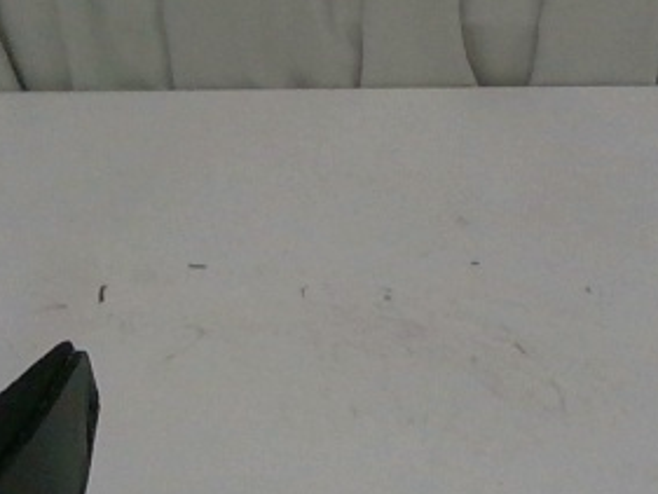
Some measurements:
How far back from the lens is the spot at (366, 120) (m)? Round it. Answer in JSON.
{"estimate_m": 0.67}
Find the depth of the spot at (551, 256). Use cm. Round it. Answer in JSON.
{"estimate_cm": 54}
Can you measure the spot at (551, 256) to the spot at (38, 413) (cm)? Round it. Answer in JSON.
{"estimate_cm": 47}
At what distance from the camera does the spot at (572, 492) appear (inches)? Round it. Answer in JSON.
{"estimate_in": 16}
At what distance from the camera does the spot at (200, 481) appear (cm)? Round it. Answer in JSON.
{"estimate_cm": 41}
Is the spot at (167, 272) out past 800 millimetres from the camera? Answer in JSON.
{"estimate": false}
